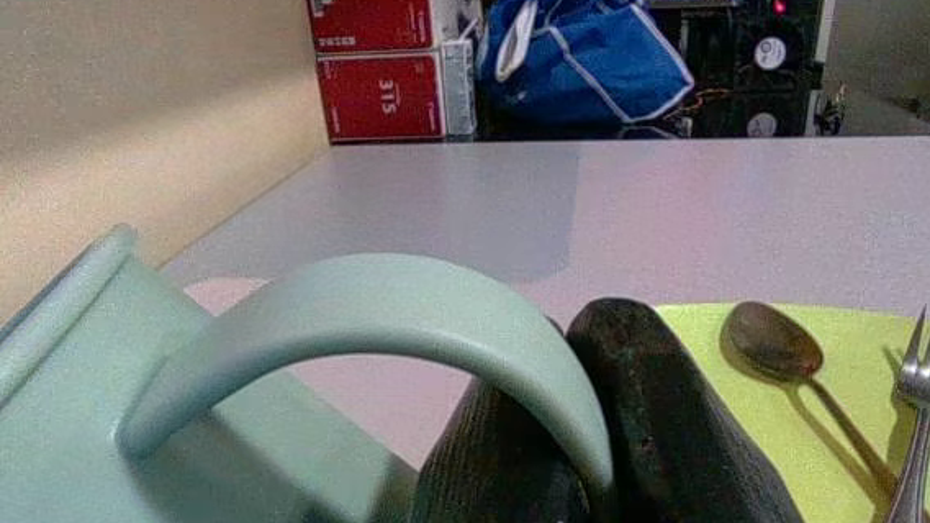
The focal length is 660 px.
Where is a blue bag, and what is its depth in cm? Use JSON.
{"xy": [582, 20], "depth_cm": 86.6}
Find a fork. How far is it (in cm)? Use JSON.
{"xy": [909, 489], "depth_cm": 22.0}
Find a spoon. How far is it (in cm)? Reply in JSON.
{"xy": [819, 391], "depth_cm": 28.2}
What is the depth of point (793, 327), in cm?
32.2
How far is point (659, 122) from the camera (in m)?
0.90
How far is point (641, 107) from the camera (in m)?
0.89
